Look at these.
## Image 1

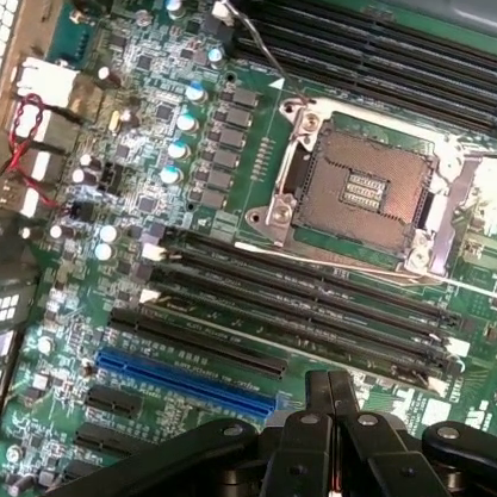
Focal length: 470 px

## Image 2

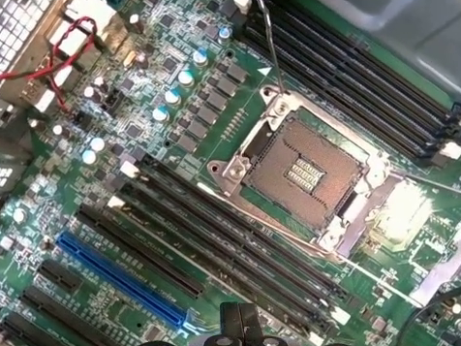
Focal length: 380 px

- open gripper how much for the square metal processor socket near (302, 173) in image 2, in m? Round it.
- 0.06 m
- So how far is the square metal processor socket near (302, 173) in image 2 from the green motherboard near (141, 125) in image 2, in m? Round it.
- 0.10 m
